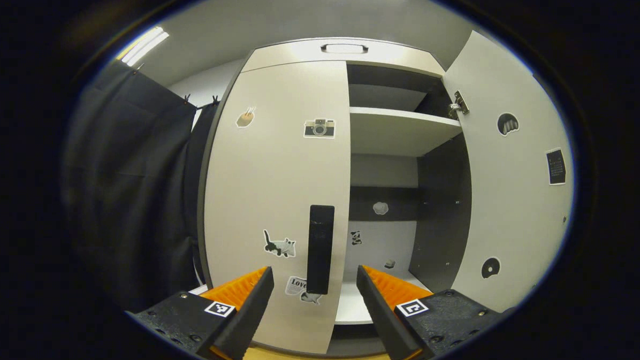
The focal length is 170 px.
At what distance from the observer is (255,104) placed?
0.28 m

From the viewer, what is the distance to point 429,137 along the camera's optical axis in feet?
1.05

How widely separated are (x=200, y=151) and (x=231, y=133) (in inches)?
31.32

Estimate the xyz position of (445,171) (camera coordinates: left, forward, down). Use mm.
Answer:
(-304, 334, -25)

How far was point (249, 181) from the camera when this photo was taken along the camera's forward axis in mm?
257

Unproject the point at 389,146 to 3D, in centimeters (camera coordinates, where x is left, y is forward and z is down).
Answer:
(-18.9, 42.8, -10.4)

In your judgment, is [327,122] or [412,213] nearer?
[327,122]

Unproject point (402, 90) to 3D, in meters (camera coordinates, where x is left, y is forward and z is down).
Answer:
(-0.221, 0.363, -0.273)

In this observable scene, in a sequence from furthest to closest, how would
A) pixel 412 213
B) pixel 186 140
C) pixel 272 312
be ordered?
pixel 186 140 > pixel 412 213 > pixel 272 312

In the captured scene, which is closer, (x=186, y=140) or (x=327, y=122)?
(x=327, y=122)

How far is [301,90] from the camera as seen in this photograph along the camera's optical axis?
27.5 cm

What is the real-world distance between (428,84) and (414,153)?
0.24 m

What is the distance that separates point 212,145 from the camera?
27.7 cm

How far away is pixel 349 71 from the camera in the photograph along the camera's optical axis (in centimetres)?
31.6

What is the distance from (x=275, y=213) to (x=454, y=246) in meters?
0.37

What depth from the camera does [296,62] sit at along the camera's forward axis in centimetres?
29.7

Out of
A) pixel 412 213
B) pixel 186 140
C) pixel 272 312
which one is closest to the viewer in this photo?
pixel 272 312

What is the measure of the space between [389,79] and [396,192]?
0.38 m

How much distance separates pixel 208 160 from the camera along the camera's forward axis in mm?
274

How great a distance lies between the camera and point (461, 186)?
26.4 centimetres

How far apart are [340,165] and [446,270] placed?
0.37 meters

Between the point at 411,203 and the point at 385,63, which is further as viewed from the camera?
the point at 411,203

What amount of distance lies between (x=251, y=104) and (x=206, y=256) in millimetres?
346
